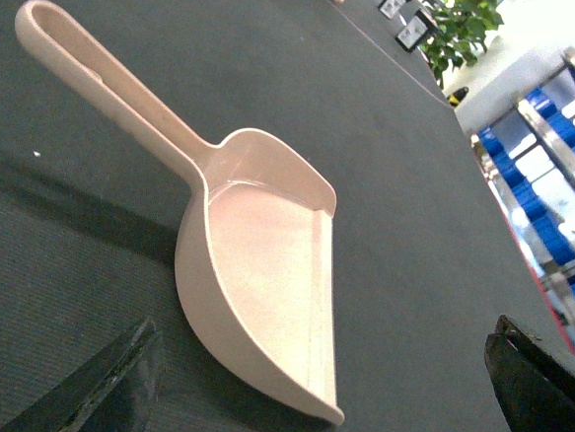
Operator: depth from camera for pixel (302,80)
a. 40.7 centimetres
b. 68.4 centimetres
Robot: b
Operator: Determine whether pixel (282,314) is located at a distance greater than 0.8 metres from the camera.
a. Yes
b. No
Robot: b
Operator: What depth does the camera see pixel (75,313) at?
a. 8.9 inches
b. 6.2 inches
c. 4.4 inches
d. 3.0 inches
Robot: a
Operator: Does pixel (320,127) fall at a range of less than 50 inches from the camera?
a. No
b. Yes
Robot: b
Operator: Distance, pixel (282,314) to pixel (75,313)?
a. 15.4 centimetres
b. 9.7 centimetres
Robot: a
